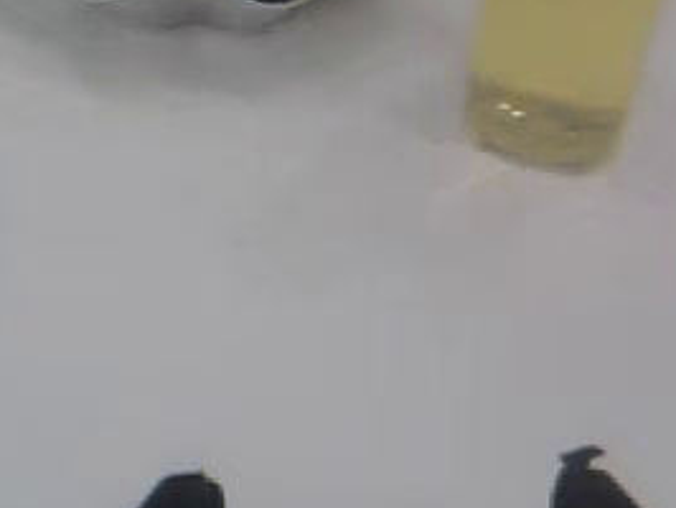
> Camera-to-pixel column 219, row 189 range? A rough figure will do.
roughly 46 cm
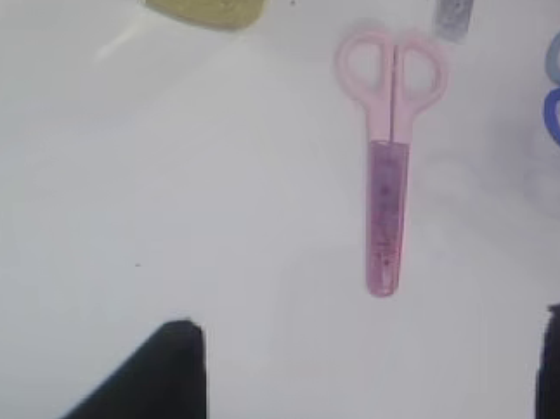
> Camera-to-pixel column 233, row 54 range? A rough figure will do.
roughly 38 cm
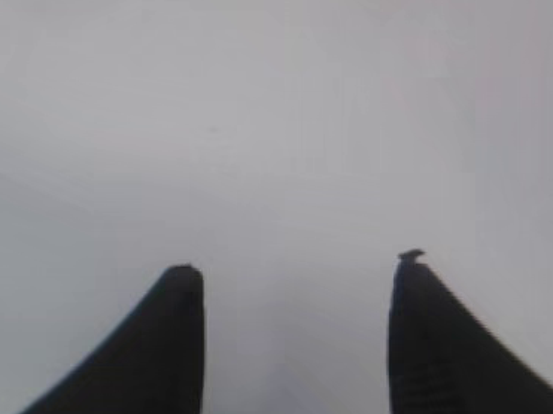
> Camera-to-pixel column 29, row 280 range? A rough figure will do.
roughly 31 cm
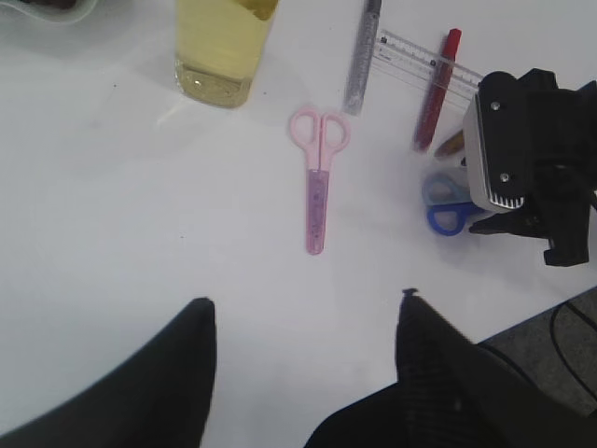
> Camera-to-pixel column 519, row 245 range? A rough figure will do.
roughly 42 cm
